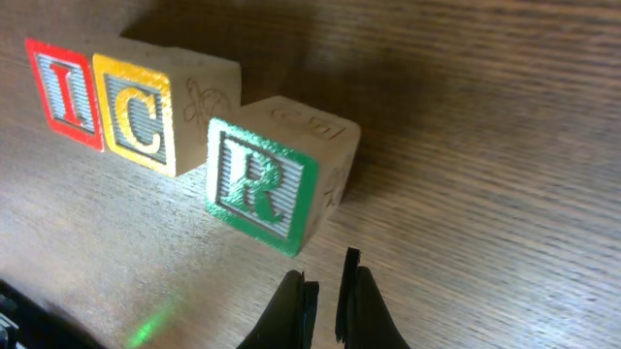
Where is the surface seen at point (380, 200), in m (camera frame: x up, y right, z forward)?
(-0.008, 0.023, 0.097)

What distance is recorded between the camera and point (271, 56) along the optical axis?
0.311 ft

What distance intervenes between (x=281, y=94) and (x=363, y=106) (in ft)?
0.086

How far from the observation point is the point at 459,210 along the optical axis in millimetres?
88

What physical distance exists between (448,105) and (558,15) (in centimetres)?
2.6

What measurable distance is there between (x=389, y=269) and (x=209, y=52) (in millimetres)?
95

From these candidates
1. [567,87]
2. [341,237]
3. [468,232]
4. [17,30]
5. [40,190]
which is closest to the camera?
[567,87]

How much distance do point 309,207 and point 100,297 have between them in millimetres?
233

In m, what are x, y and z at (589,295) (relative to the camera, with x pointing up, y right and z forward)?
(-0.032, 0.073, 0.081)

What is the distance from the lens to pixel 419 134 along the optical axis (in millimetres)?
85

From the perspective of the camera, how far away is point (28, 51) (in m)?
0.097

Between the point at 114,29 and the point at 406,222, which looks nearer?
the point at 406,222

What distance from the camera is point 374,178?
96 mm

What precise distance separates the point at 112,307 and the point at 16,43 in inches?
7.03

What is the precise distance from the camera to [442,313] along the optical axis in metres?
0.104

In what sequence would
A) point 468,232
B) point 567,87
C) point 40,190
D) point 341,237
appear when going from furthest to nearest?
1. point 40,190
2. point 341,237
3. point 468,232
4. point 567,87

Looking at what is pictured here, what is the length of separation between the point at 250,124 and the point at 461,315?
0.292 feet

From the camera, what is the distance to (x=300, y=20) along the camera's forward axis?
0.285ft

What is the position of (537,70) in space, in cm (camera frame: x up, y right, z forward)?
(2.3, 5.0, 6.8)

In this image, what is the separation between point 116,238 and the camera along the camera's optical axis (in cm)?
18.3

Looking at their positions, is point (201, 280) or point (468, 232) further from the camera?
point (201, 280)

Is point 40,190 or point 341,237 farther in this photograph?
point 40,190

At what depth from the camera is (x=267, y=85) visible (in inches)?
3.90
